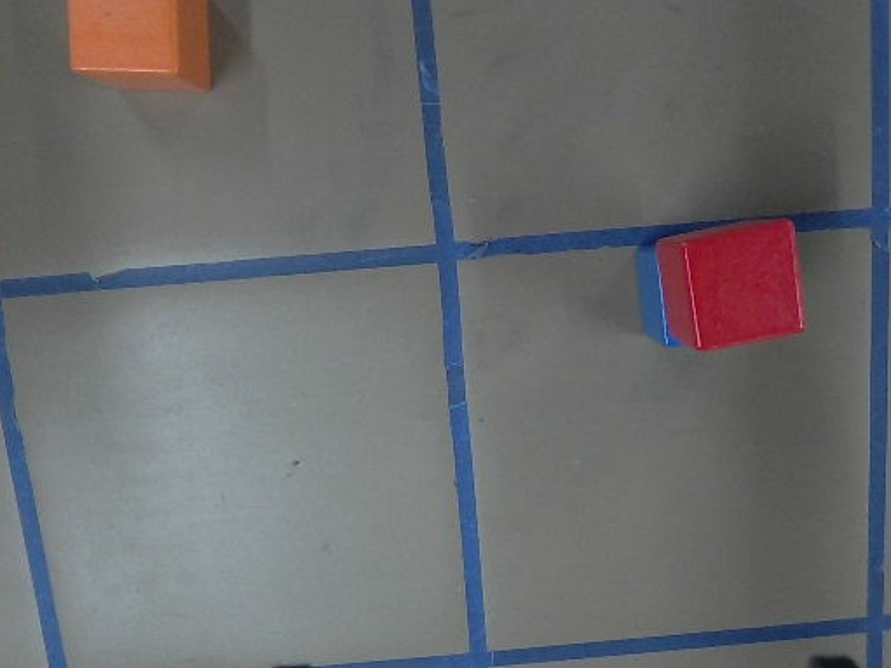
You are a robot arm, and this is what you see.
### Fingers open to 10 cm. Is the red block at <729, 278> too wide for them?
nope

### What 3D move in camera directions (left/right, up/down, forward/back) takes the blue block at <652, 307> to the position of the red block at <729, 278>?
2.1 cm to the right / 0.7 cm up / 6.2 cm back

